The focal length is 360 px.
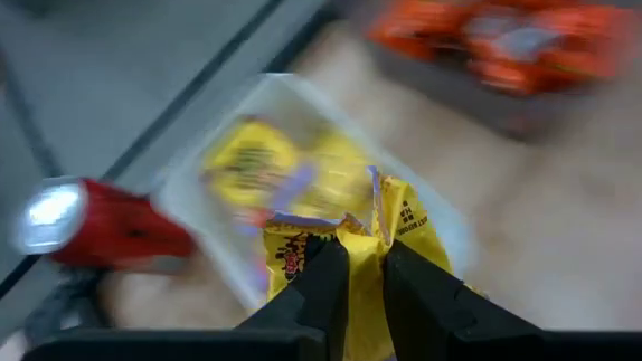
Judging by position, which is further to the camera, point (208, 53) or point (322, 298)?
point (208, 53)

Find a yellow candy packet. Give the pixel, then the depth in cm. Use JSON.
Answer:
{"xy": [346, 237], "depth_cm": 10.3}

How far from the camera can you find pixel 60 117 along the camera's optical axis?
6.090 ft

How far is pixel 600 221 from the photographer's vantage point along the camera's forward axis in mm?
244

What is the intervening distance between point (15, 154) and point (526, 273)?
2.370 metres

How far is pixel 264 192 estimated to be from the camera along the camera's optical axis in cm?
28.2

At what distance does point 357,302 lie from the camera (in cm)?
9.8

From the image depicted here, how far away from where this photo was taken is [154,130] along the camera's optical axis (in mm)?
1610

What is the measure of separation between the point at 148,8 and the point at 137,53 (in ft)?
0.896

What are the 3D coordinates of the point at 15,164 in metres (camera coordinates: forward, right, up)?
(1.855, -1.540, 0.078)

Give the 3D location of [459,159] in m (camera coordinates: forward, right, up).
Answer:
(0.291, 0.112, 0.017)

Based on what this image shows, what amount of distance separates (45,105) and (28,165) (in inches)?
13.39

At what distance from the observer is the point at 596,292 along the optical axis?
0.231 metres

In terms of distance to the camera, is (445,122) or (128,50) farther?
(128,50)

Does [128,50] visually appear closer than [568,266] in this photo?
No

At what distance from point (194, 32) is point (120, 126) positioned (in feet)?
1.821

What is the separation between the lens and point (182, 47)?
172.5cm

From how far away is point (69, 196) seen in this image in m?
0.253
